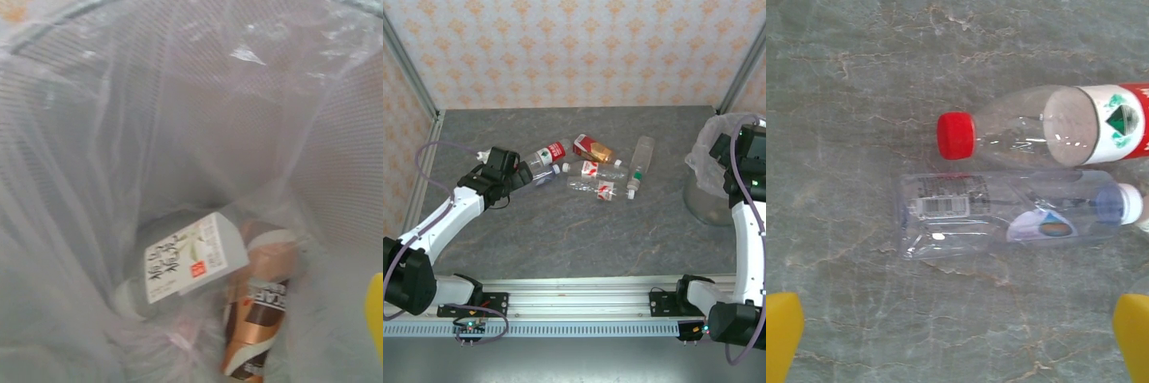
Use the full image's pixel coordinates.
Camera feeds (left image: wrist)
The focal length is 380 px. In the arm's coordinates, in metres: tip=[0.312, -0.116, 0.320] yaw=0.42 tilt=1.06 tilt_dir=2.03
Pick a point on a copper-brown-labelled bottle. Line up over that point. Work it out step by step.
Copper-brown-labelled bottle: pixel (255, 317)
Where the gripper would land: (200, 373)
Error right in the image ≈ 0.049 m
Error up in the image ≈ 0.038 m
Image right, in the arm's axes = (cos(yaw), sin(yaw)) = (cos(0.42), sin(0.42)) = (0.913, 0.408)
Image up, in the arm's axes = (-sin(yaw), cos(yaw)) = (-0.408, 0.913)
Move = error right × image right + error up × image up = 0.049 × (0.913, 0.408) + 0.038 × (-0.408, 0.913) = (0.029, 0.055) m
Goal = tip + move = (0.312, -0.116) + (0.029, 0.055) = (0.341, -0.061) m
Distance to move = √(0.029² + 0.055²) = 0.062 m
Lined up before moving (within 0.02 m)? 0.062 ≥ 0.02, so no
